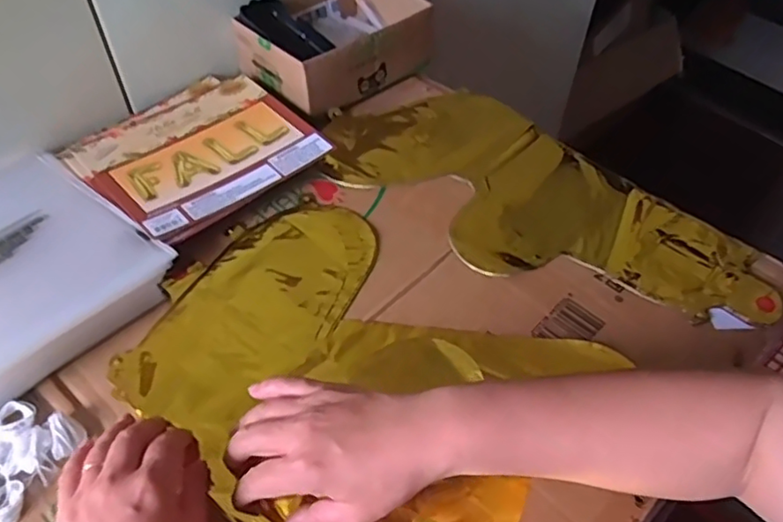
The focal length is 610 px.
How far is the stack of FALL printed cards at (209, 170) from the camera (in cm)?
58.1
